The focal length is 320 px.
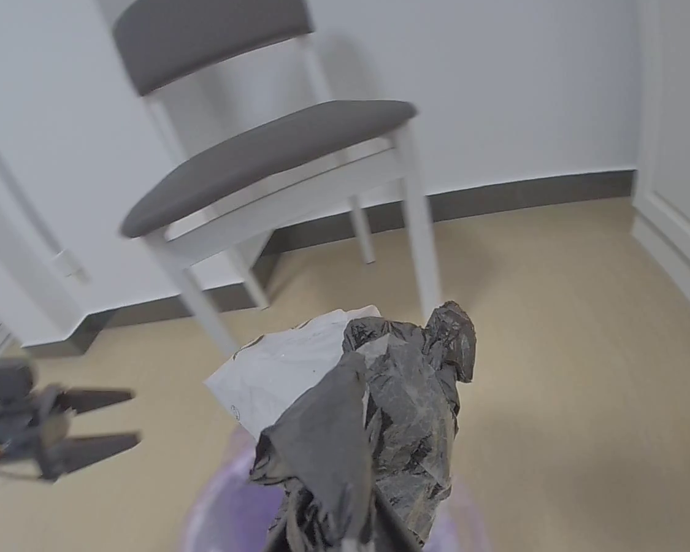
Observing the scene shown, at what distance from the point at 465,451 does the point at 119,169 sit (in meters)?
0.95

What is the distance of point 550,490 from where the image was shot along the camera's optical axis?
338 millimetres

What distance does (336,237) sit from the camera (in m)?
1.06

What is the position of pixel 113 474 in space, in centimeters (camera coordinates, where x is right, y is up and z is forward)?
(-53.6, -44.1, 53.7)

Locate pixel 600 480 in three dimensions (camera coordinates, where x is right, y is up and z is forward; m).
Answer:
(0.369, -0.275, 0.320)

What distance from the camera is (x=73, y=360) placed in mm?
983

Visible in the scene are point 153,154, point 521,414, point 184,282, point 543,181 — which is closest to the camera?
point 184,282

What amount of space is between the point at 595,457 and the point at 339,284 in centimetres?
68.9

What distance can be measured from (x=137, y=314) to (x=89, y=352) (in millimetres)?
293

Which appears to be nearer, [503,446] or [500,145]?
[503,446]

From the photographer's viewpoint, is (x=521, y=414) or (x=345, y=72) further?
(x=345, y=72)

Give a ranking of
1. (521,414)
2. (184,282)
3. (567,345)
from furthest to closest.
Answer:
(567,345), (521,414), (184,282)

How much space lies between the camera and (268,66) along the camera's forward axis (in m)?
0.77

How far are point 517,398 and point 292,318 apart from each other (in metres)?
0.55

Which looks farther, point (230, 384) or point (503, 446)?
point (503, 446)

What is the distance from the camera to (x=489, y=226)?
89.1cm

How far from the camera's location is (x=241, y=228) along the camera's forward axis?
1.242ft

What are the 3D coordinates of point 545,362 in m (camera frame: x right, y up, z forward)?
(0.363, -0.147, 0.504)

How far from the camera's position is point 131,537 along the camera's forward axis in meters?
0.41

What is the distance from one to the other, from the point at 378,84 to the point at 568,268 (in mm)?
653

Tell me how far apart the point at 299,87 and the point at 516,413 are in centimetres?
89.3

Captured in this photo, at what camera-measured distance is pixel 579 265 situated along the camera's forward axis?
664mm

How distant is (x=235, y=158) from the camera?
376 mm
